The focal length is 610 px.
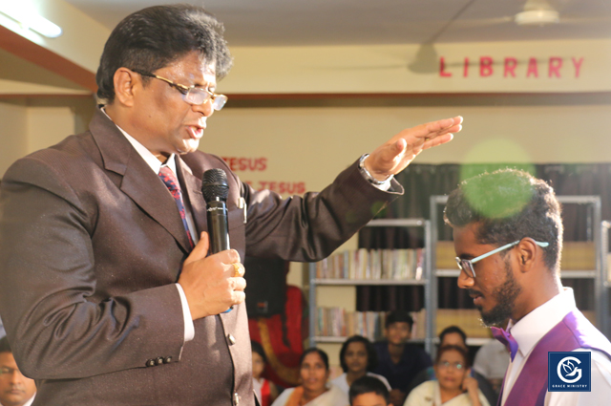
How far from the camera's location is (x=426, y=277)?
548 centimetres

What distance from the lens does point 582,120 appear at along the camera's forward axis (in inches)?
233

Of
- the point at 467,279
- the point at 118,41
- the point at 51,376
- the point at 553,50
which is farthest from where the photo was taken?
the point at 553,50

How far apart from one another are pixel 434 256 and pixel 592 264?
4.34 feet

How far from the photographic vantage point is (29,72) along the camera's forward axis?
5.27 metres

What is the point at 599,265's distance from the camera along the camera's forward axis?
205 inches

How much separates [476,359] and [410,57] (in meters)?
2.56

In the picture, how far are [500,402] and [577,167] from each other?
15.1ft

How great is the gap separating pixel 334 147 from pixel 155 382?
16.8 feet

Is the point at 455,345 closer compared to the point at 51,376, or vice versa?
the point at 51,376

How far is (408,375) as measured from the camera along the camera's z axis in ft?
16.4

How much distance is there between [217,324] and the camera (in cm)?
127

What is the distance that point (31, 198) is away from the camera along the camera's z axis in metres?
1.10

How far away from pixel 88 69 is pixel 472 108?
3574 mm

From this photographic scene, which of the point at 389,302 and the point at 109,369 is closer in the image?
the point at 109,369

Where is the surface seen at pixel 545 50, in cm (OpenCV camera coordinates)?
(196, -125, 499)

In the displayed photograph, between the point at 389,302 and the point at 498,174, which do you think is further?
the point at 389,302

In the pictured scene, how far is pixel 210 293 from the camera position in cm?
112

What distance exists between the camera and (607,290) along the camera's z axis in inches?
210

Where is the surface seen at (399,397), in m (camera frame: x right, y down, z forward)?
(0.72, 1.48, 4.66)

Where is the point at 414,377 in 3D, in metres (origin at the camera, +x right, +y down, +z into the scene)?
(0.86, 1.37, 4.79)

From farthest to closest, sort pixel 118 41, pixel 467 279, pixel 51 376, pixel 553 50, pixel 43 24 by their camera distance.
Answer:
pixel 553 50, pixel 43 24, pixel 467 279, pixel 118 41, pixel 51 376

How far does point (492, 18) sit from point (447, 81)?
71 centimetres
